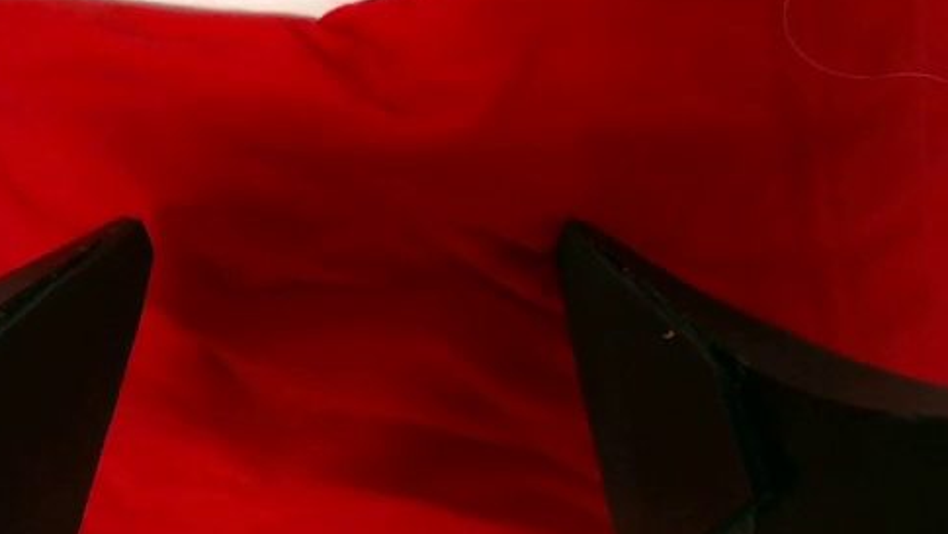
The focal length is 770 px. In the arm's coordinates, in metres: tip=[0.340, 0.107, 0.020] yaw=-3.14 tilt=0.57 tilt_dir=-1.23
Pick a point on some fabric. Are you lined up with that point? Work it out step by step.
Fabric: pixel (352, 431)
Spot straight below the gripper: (359, 228)
Gap right in the image ≈ -0.003 m
Gap up in the image ≈ -0.054 m
Image right, in the arm's axes = (cos(yaw), sin(yaw)) = (cos(-3.14), sin(-3.14)) = (-1.000, -0.002)
Image up, in the arm's axes = (-sin(yaw), cos(yaw)) = (0.002, -1.000)
Move = gap right × image right + gap up × image up = -0.003 × (-1.000, -0.002) + (-0.054) × (0.002, -1.000) = (0.003, 0.054) m
Target = tip + move = (0.340, 0.107) + (0.003, 0.054) = (0.343, 0.161) m
Distance to move = √(0.003² + 0.054²) = 0.054 m
Lined up (within 0.02 m)? 0.054 ≥ 0.02, so no
